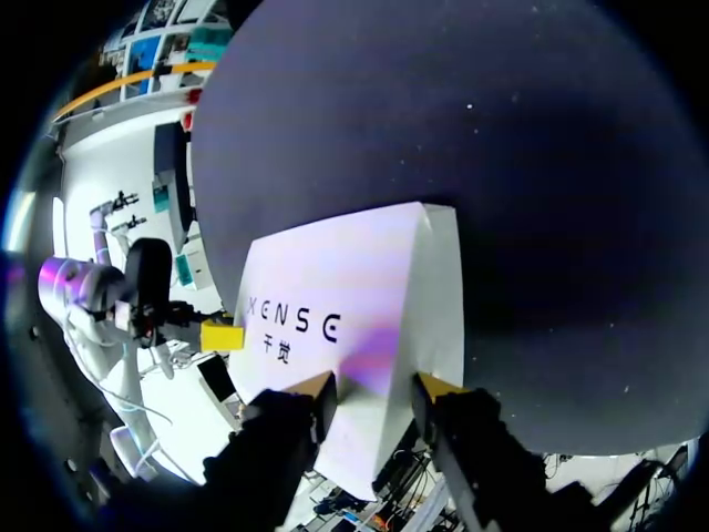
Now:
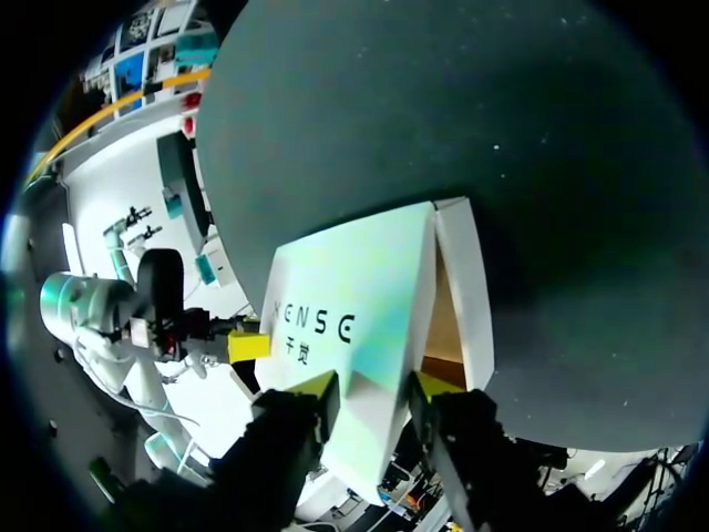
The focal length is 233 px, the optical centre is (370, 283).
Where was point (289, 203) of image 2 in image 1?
[270, 185]
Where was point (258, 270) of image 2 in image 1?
[233, 266]
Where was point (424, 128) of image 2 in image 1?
[405, 102]
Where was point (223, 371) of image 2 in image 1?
[190, 373]
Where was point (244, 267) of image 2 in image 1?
[220, 265]
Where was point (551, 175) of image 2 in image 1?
[524, 138]
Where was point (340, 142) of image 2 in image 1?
[326, 120]
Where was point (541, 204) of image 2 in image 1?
[515, 166]
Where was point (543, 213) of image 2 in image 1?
[518, 174]
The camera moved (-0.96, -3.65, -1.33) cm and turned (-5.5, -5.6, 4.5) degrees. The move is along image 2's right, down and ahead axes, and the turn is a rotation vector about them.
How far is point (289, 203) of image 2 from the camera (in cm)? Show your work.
Match in image 1: (270, 185)
Lens distortion: too large to triangulate
Depth by eye ≈ 25.4 cm
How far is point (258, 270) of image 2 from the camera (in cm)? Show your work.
Match in image 1: (233, 266)
Lens distortion: too large to triangulate
Depth by eye ≈ 45.2 cm
